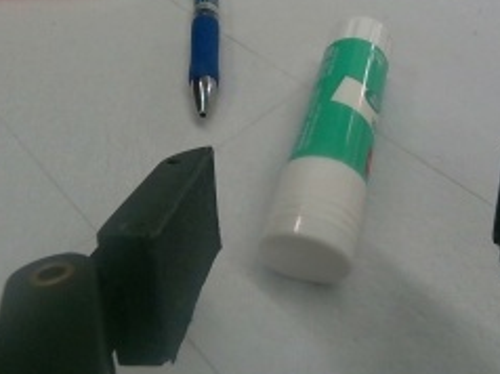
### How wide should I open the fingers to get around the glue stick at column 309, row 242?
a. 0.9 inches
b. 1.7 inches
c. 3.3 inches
a.

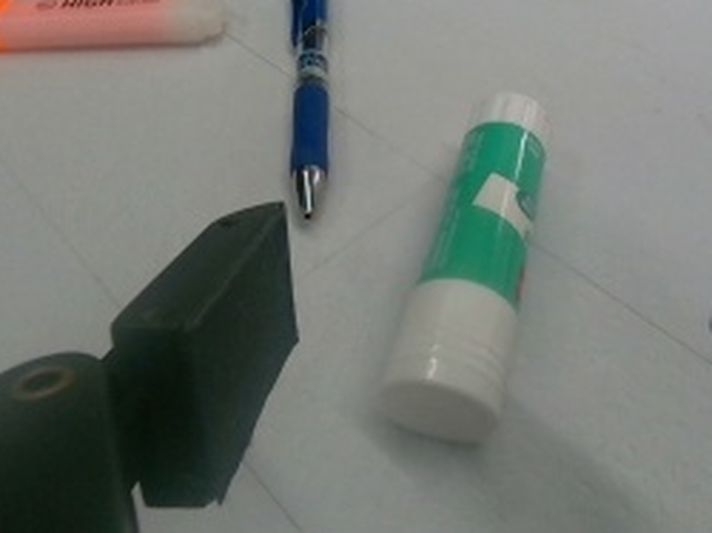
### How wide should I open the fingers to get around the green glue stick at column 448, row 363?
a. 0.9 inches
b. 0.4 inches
a.

